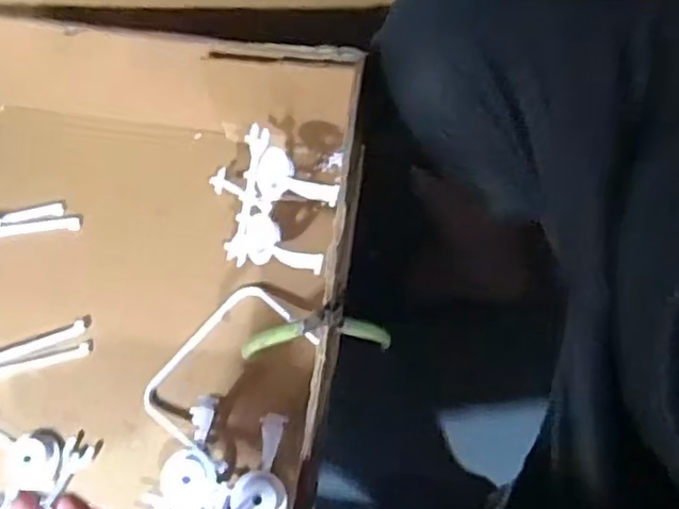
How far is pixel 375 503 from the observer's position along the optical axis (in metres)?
0.812

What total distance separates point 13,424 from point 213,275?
0.665 feet

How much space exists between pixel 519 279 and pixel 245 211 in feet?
1.309

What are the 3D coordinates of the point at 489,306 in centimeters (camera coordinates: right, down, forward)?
(18.1, 6.3, 83.7)

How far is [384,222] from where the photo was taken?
0.858 metres

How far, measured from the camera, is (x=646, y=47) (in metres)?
0.426

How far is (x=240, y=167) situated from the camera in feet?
2.070

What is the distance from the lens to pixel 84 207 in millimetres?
611

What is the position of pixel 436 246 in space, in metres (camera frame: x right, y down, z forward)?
(0.119, -0.010, 0.851)

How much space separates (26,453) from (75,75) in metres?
0.312

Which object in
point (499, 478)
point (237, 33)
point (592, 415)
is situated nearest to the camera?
point (592, 415)

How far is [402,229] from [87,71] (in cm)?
42.8

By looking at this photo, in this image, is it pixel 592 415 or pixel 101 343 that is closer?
pixel 592 415

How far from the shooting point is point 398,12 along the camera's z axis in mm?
503

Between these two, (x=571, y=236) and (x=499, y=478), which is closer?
(x=571, y=236)

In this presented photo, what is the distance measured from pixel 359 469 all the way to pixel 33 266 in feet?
1.482

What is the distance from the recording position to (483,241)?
84.6cm

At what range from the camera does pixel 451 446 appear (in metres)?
0.840

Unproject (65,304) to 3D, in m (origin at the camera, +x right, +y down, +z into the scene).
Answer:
(-0.237, 0.043, 0.579)

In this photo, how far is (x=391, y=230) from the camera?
2.808ft

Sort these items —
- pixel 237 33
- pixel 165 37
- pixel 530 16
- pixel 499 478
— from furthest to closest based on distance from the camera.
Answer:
1. pixel 499 478
2. pixel 237 33
3. pixel 165 37
4. pixel 530 16

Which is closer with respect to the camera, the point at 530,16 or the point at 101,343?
the point at 530,16

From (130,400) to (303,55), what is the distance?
31.2 cm
